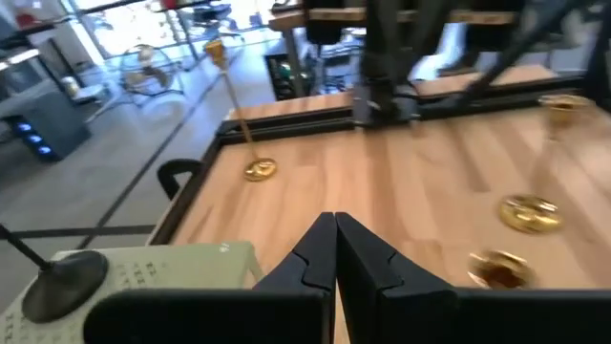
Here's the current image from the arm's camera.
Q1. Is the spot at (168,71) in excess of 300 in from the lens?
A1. nope

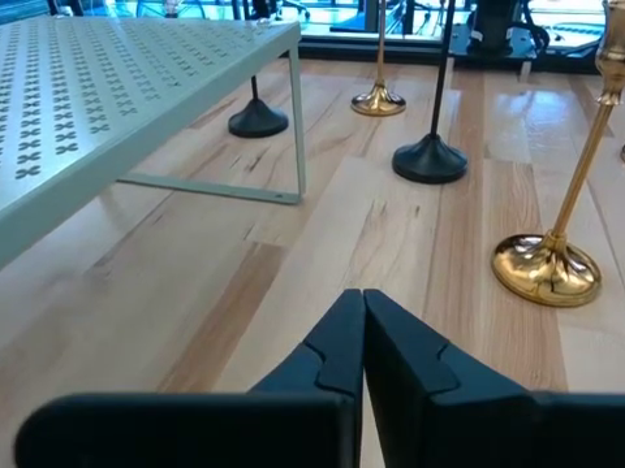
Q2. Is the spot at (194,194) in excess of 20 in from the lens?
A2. nope

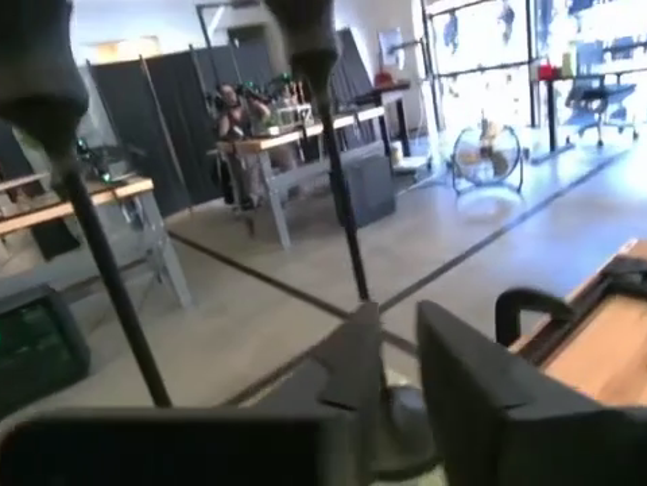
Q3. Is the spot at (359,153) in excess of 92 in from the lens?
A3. yep

